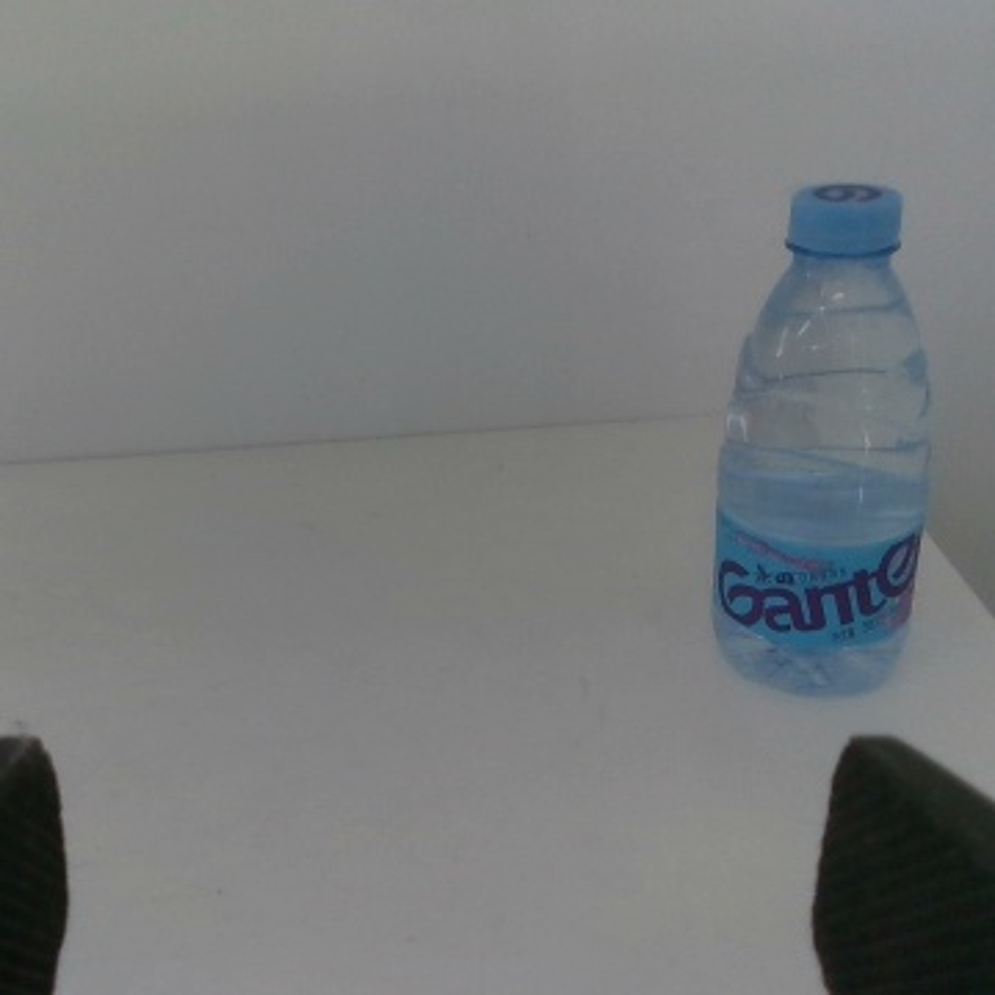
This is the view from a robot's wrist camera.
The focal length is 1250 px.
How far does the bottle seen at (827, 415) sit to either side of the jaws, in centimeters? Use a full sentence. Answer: The horizontal offset in the image from the tool tip to the bottle seen at (827, 415) is 12.9 centimeters to the right.
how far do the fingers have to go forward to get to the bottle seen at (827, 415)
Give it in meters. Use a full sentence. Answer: To be level with the bottle seen at (827, 415), the gripper must still advance 0.263 meters.
